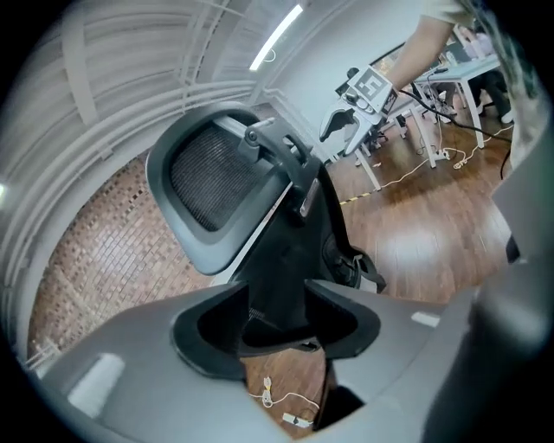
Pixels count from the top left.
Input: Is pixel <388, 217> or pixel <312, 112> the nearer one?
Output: The closer one is pixel <388, 217>.
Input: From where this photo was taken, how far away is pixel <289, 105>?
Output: Pixel <289, 105> sits about 2.393 meters away.
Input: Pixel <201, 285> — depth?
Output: Roughly 1.127 meters.
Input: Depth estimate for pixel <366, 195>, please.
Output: The camera is 1.465 meters from pixel <366, 195>.
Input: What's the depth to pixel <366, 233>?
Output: Close to 1.143 meters.
